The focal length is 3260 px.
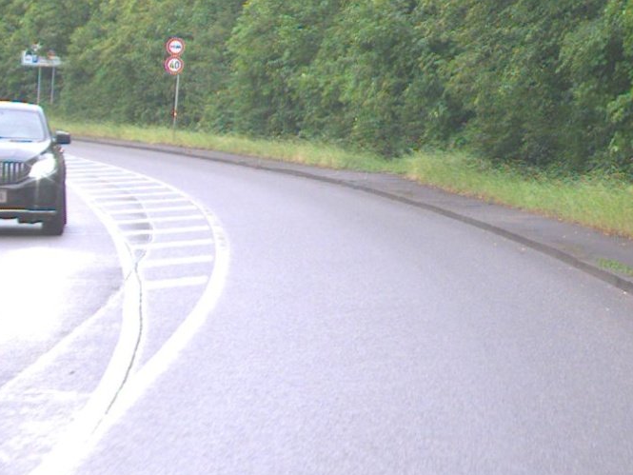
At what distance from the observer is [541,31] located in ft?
200

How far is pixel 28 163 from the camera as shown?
43.4 m

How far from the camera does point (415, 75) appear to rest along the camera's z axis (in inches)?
2980

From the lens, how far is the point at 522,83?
200ft

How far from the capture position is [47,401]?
1764 cm

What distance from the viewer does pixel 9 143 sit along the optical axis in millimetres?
43245

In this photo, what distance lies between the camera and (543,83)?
59896 mm

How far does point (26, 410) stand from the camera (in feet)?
56.0

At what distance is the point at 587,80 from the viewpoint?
2502 inches
